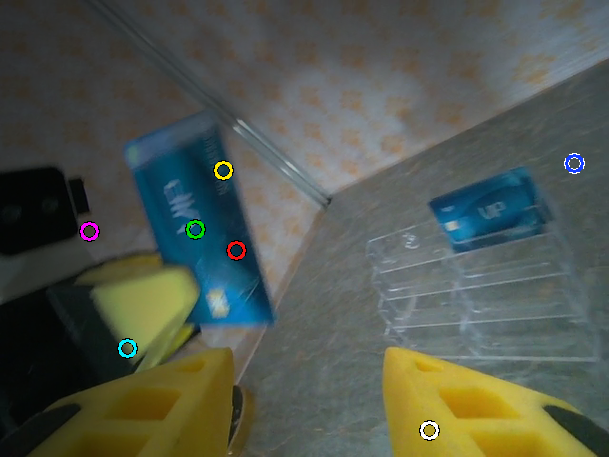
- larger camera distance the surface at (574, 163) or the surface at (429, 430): the surface at (574, 163)
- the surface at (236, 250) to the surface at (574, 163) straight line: 429 mm
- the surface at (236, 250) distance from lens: 151 mm
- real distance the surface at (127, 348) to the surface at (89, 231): 660 mm
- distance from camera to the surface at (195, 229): 153 mm
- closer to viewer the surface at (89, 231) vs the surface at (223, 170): the surface at (223, 170)
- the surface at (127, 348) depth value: 152 mm
